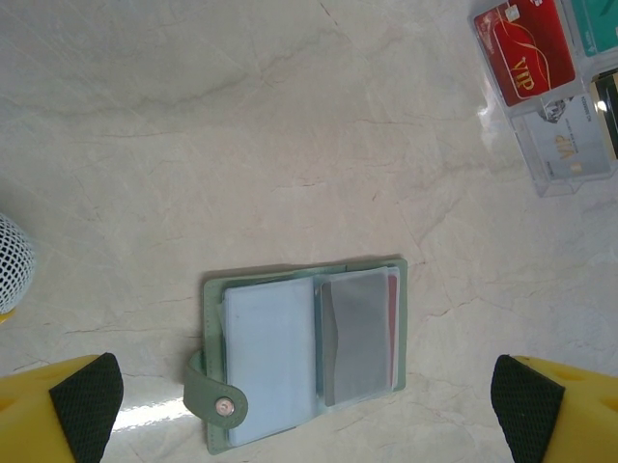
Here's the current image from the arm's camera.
To put the red card located at 519,33 dead centre, is aiming the camera a bit more to the left the correct fix?
no
With sorted(objs, key=lambda o: -o.x), would the card holder located at 207,386 appear before or after a detection at the image's centre column?
after
On a round trip from its current spot to the red card located at 519,33 and back, does the gripper's return leg head left in the camera view?
yes
